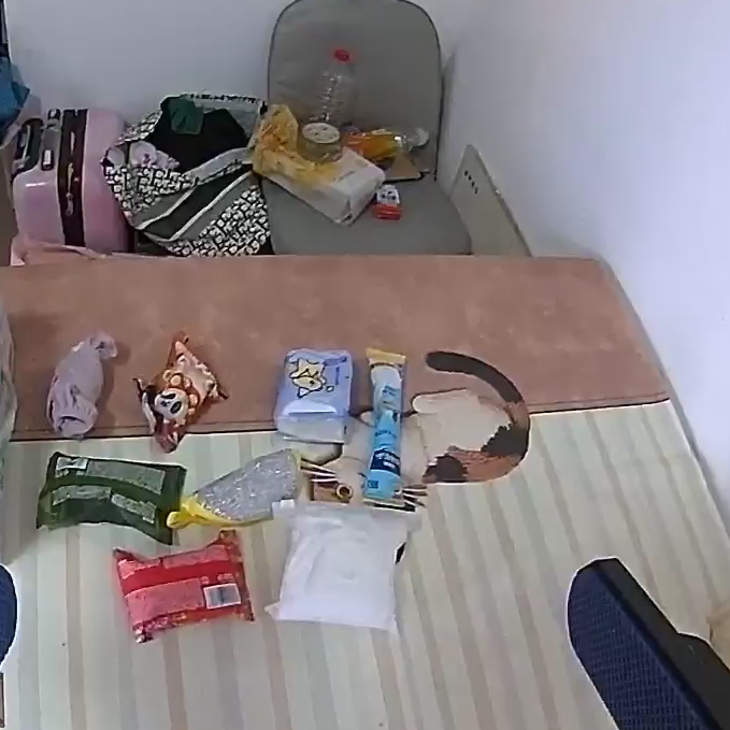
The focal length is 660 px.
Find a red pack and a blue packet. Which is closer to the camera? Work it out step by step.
Red pack: pixel (191, 586), depth ≈ 53.4 cm
Blue packet: pixel (311, 412), depth ≈ 64.8 cm
Comparison: 53.4 < 64.8
Answer: red pack
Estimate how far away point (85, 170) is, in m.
1.244
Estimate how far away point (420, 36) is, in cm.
132.6
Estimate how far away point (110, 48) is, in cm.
131.0
